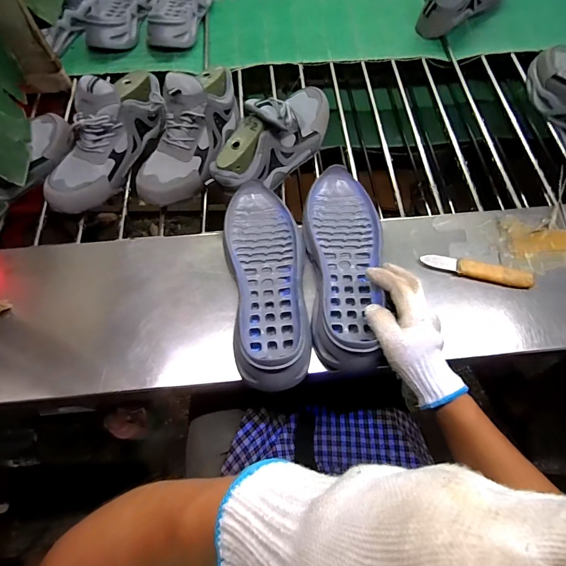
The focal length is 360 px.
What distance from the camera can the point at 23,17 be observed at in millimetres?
628

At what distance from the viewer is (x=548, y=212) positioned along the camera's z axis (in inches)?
23.31

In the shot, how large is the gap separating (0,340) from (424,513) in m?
0.641

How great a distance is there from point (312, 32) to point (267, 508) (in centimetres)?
98.5

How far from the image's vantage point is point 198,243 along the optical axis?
0.572 meters

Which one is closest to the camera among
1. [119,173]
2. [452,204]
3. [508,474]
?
[508,474]

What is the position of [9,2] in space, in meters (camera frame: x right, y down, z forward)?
(-0.462, -0.473, 0.605)

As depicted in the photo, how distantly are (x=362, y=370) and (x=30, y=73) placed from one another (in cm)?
83.2

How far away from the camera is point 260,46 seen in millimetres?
830

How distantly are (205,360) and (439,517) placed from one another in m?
0.408

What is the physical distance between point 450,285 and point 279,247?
265 mm

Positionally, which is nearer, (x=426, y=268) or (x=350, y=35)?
(x=426, y=268)

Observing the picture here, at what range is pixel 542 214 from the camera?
23.31 inches

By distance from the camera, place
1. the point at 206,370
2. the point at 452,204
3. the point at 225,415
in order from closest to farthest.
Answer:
the point at 206,370 → the point at 225,415 → the point at 452,204

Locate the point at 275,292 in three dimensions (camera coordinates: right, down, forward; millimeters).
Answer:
(-11, 14, 509)

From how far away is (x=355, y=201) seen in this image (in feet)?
1.880

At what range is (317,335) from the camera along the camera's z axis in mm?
472

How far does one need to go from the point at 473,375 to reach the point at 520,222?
724 millimetres

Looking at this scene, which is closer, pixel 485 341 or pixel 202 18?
pixel 485 341

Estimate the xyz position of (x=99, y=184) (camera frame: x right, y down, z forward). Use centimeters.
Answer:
(-30.6, -16.5, 59.8)

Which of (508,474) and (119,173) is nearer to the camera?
(508,474)

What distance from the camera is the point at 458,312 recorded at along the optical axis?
52.8 centimetres

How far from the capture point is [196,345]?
1.626ft
